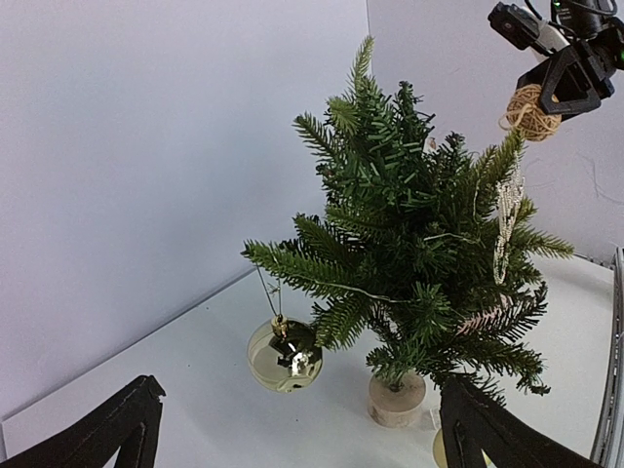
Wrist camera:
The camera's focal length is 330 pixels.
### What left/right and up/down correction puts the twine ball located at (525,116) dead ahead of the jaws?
right by 20.6 centimetres / up by 7.5 centimetres

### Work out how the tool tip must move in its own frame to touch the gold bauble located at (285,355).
left by 1.3 centimetres / down by 8.7 centimetres / forward by 10.0 centimetres

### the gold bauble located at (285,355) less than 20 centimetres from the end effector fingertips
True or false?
true

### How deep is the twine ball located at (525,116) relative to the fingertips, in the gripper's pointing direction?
around 20.9 centimetres

